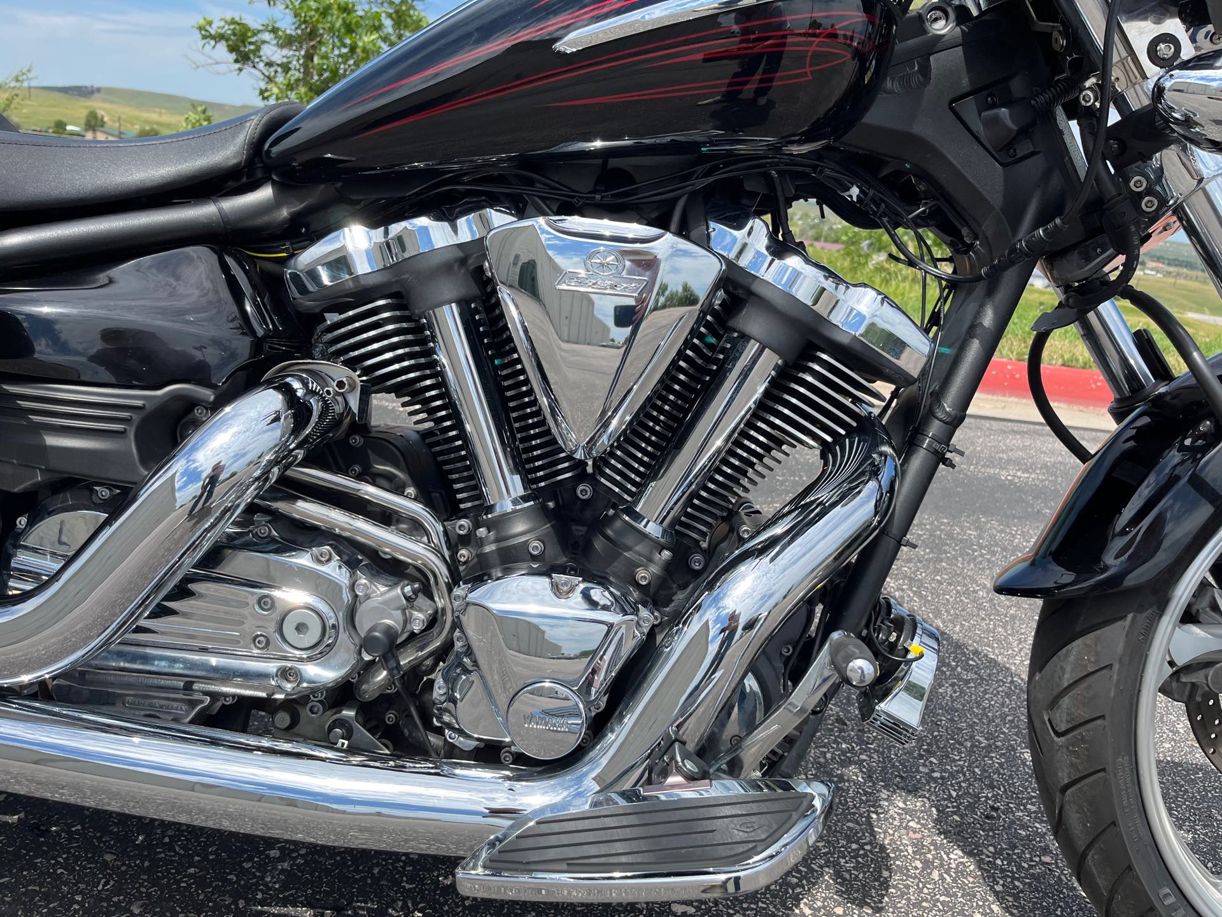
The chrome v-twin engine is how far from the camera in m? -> 1.32
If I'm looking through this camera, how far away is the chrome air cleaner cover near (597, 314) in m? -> 1.28
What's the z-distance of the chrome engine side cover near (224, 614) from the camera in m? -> 1.40
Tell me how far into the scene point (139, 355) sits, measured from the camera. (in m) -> 1.38
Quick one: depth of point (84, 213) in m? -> 1.39
